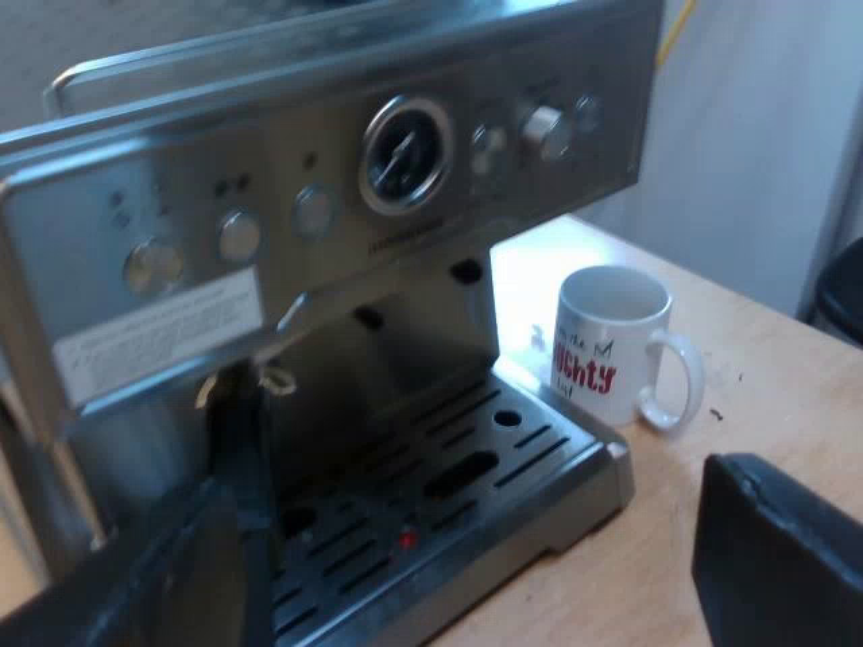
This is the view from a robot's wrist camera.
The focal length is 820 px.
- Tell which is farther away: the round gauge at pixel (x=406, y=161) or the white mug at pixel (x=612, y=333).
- The white mug.
